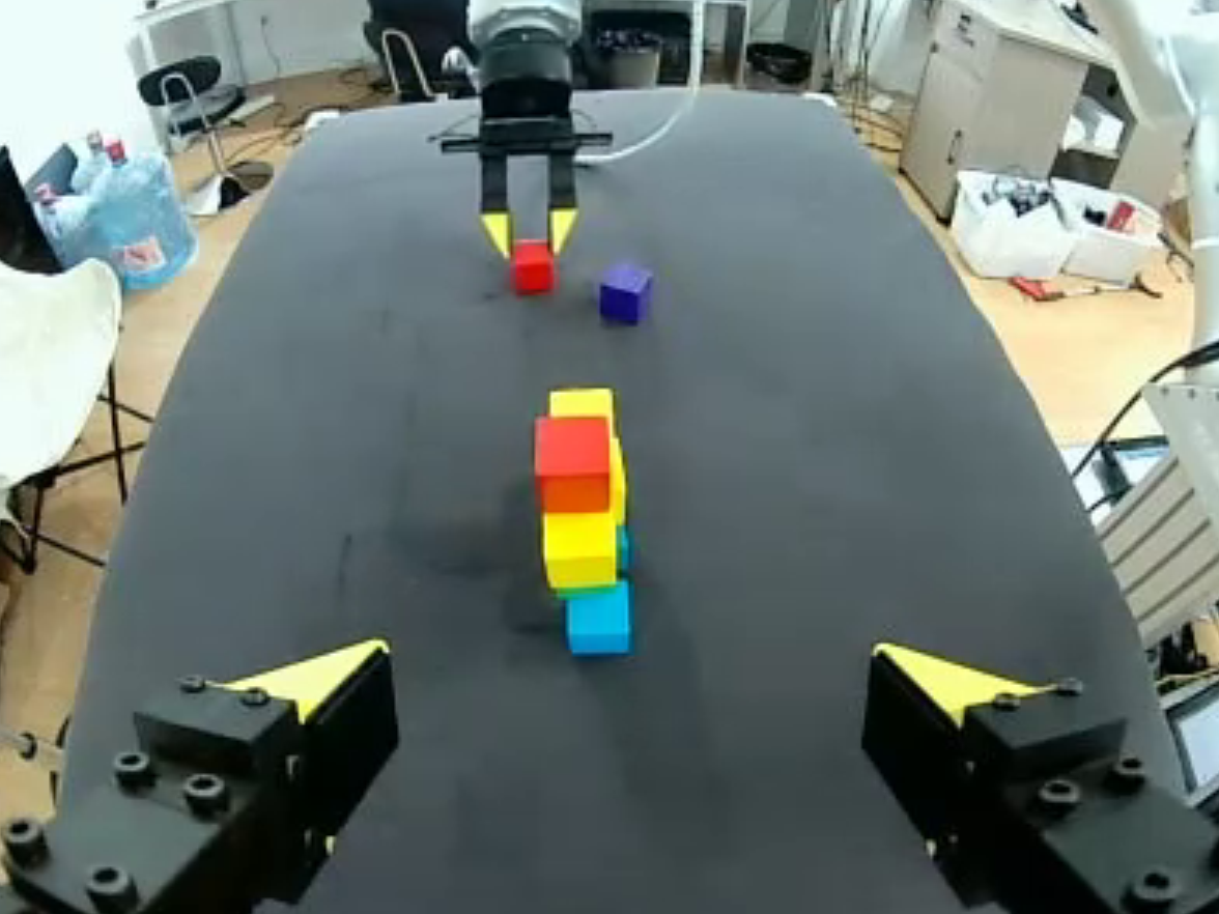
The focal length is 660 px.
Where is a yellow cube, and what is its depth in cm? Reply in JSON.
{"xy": [579, 542], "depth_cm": 27.5}
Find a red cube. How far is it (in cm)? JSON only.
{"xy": [573, 446], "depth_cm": 26.9}
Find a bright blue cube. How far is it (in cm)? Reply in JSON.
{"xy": [601, 617], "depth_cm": 31.1}
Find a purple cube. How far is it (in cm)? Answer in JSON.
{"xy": [629, 284], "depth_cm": 47.1}
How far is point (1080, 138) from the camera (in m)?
1.73
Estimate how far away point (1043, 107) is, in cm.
162.7
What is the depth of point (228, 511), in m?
0.37
